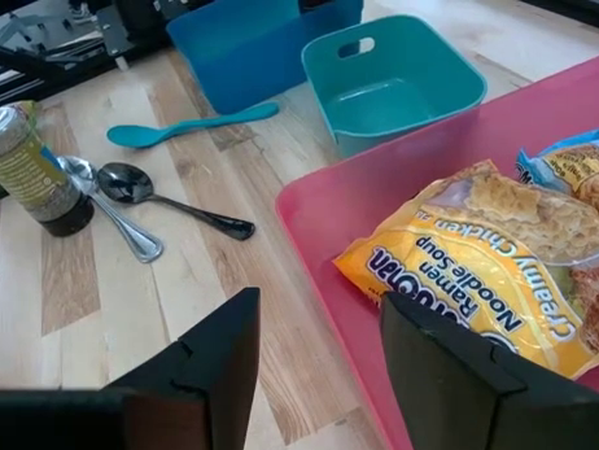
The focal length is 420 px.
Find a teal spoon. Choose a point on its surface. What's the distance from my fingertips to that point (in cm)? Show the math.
Where the fingertips would meet: pixel (323, 309), depth ≈ 10.9 cm
Teal spoon: pixel (136, 136), depth ≈ 43.5 cm
Ahead = object depth − fingertip depth = 43.5 − 10.9 = 32.6 cm
Right of the fingertips ≈ -16.1 cm
Down from the fingertips ≈ -12.2 cm
Distance = √(ahead² + right² + down²) = √(32.6² + (-16.1)² + (-12.2)²) = 38.4 cm
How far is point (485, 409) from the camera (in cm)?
6.1
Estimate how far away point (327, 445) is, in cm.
21.4
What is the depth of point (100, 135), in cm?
47.1
